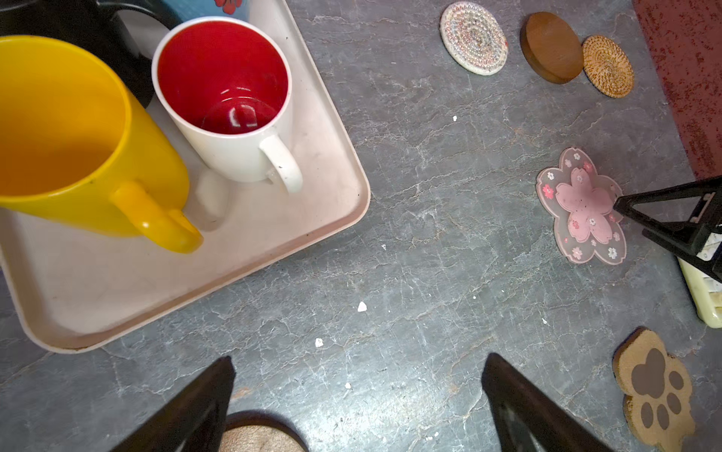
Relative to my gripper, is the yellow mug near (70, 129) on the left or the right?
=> Left
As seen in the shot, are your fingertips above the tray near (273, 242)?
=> No
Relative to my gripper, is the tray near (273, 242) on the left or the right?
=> Left
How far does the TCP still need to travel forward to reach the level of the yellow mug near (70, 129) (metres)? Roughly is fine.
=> 0.12 metres
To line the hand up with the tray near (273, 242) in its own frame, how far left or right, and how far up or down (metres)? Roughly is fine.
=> Left 0.07 metres / down 0.03 metres
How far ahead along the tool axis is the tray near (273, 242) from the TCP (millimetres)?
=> 139 millimetres
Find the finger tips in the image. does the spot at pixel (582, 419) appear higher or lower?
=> Lower
